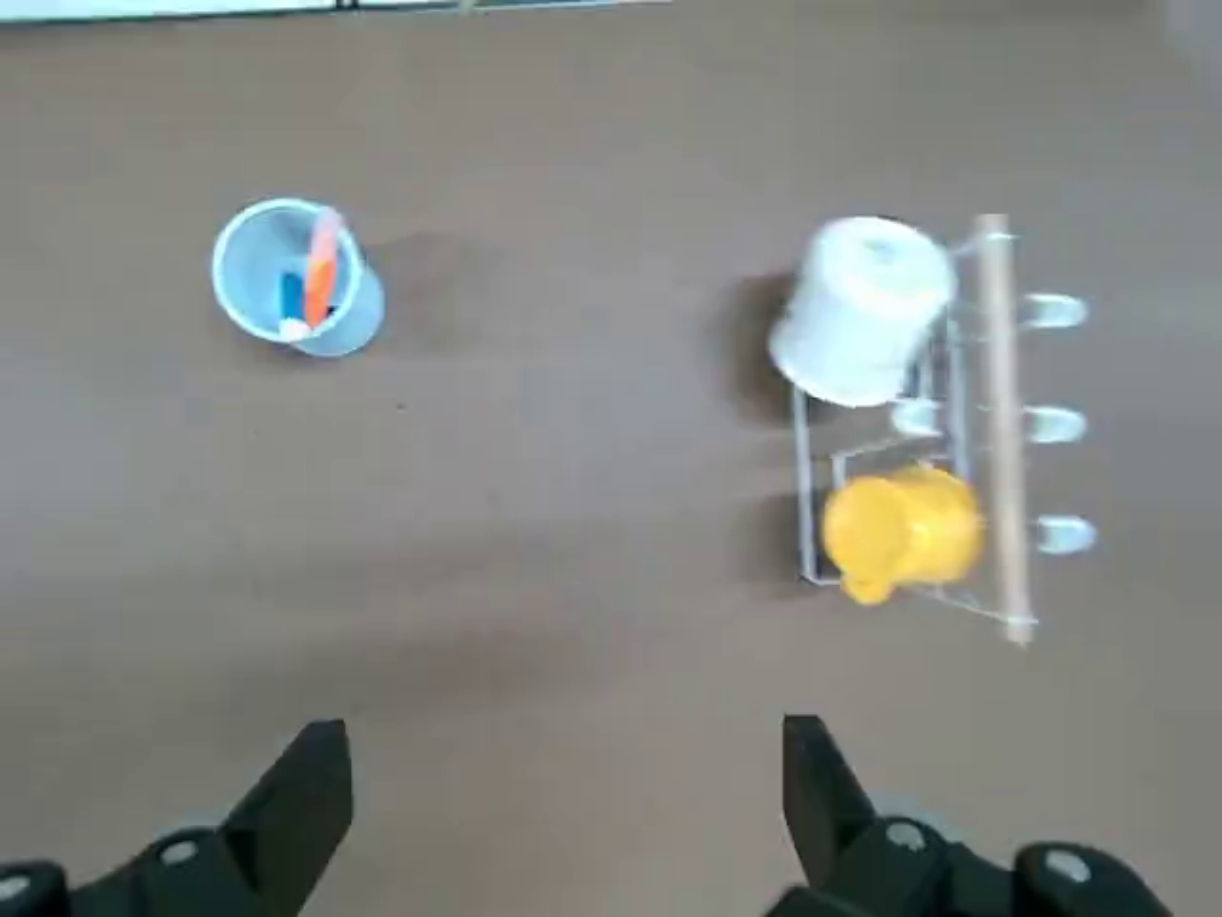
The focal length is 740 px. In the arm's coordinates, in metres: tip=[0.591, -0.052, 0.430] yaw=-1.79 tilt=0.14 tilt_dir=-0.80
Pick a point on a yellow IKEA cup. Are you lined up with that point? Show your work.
Yellow IKEA cup: pixel (905, 526)
Where the gripper would land: (563, 532)
Offset right in the image ~ 0.197 m
Offset up in the image ~ 0.015 m
Image right, in the arm's axes = (cos(yaw), sin(yaw)) = (cos(-1.79), sin(-1.79)) = (-0.217, -0.976)
Image up, in the arm's axes = (-sin(yaw), cos(yaw)) = (0.976, -0.217)
Move = offset right * image right + offset up * image up = 0.197 * (-0.217, -0.976) + 0.015 * (0.976, -0.217) = (-0.028, -0.196) m
Goal = tip + move = (0.591, -0.052) + (-0.028, -0.196) = (0.563, -0.248) m
Length of the move = sqrt((-0.028)**2 + (-0.196)**2) = 0.198 m
Lined up (within 0.02 m)? 0.198 >= 0.02, so no
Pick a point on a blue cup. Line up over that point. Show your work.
Blue cup: pixel (260, 247)
Where the gripper would land: (563, 532)
Offset right in the image ~ -0.199 m
Offset up in the image ~ 0.198 m
Image right, in the arm's axes = (cos(yaw), sin(yaw)) = (cos(-1.79), sin(-1.79)) = (-0.217, -0.976)
Image up, in the arm's axes = (-sin(yaw), cos(yaw)) = (0.976, -0.217)
Move = offset right * image right + offset up * image up = -0.199 * (-0.217, -0.976) + 0.198 * (0.976, -0.217) = (0.236, 0.151) m
Goal = tip + move = (0.591, -0.052) + (0.236, 0.151) = (0.827, 0.099) m
Length of the move = sqrt(0.236**2 + 0.151**2) = 0.280 m
Already lined up (within 0.02 m)? 0.280 >= 0.02, so no
